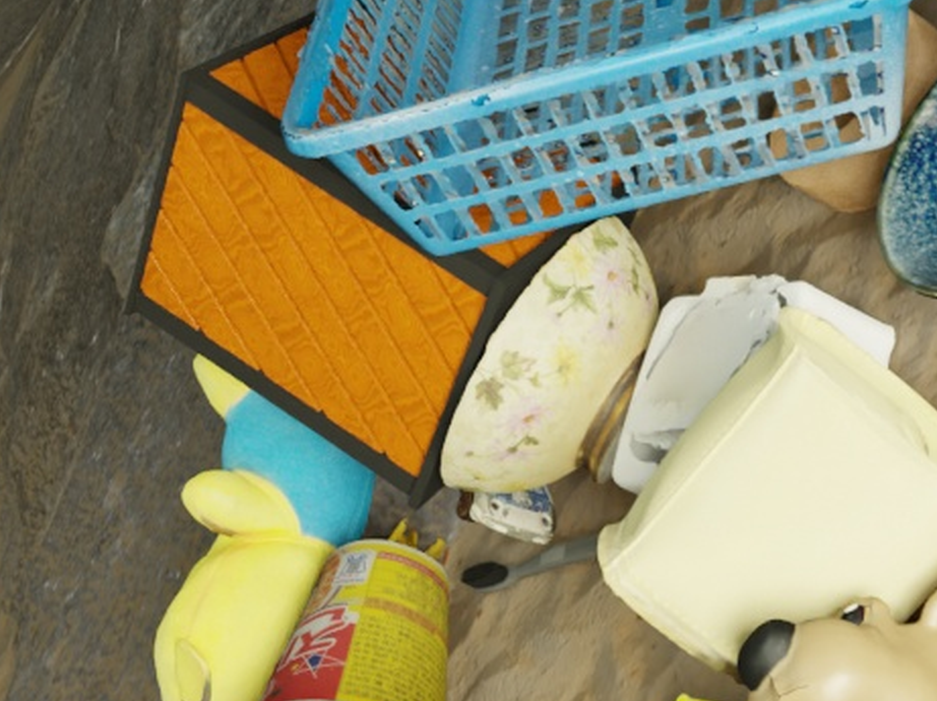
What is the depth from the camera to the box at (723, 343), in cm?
78.1
